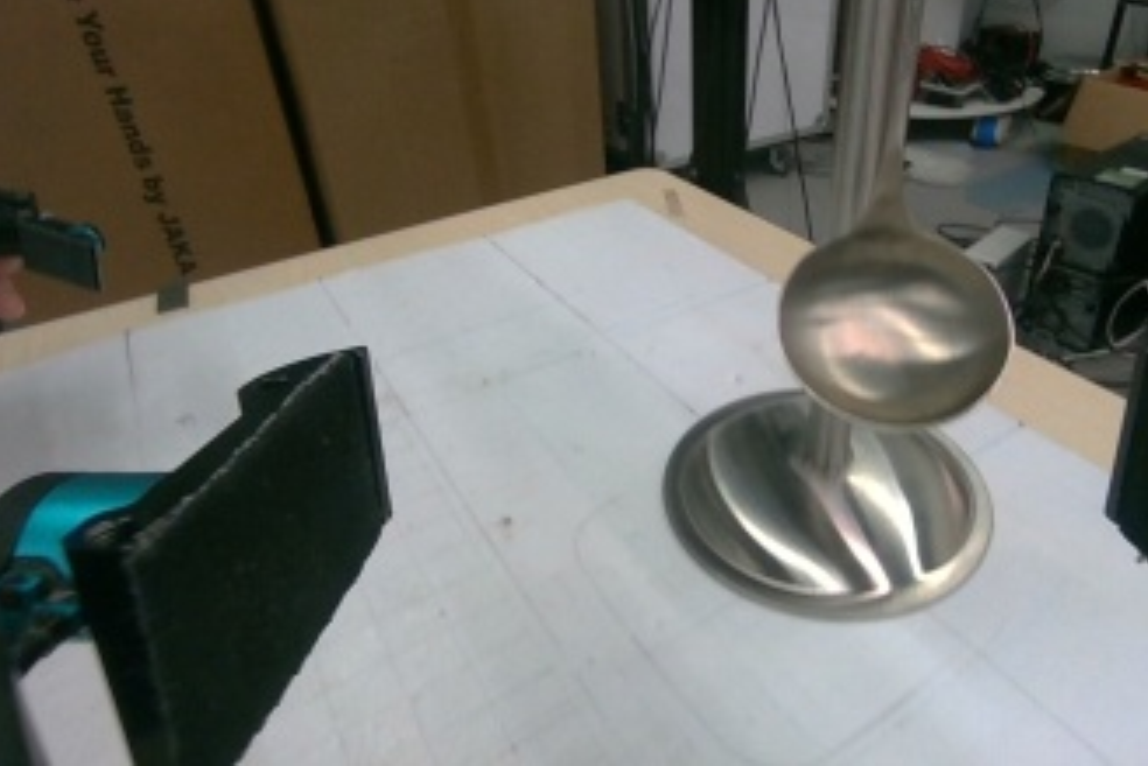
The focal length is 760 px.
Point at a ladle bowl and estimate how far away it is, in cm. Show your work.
Pixel: (894, 330)
Opposite edges: (833, 241), (962, 415)
Apparent span = √((962 - 833)² + (415 - 241)²) = 217 px
Actual span ≈ 7.0 cm
Distance = focal length × actual span / apparent span = 760 × 7.0 / 217 = 24.5 cm
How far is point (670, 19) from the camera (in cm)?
159.5
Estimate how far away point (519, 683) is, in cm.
27.1
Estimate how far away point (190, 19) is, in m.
1.492
